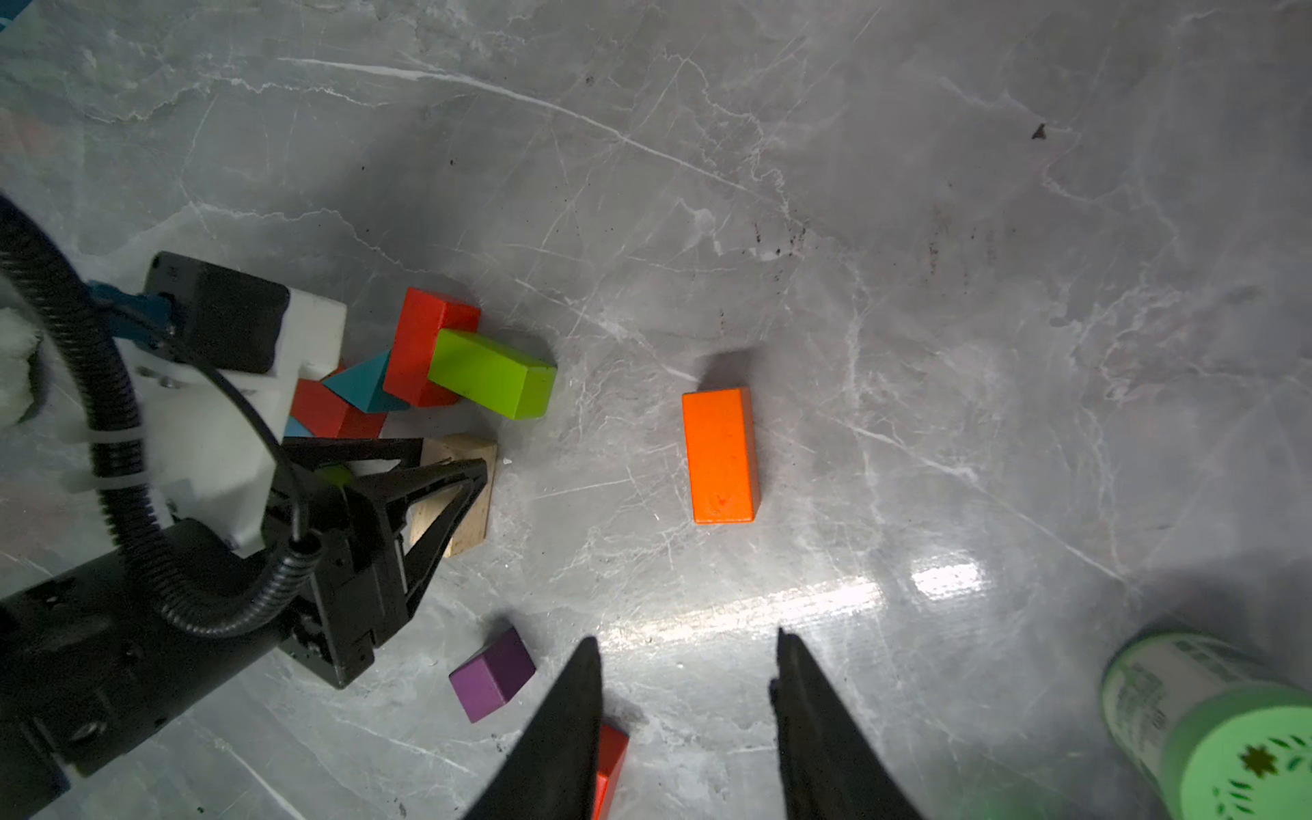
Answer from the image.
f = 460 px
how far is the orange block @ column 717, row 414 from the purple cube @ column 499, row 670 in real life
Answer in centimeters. 19.1
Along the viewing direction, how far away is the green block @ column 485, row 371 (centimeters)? 25.3
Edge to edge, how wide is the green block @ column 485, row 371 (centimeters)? 3.3
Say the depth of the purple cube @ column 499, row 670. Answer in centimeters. 26.5
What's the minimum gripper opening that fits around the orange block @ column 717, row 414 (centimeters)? 3.2
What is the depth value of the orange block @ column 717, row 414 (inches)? 8.6
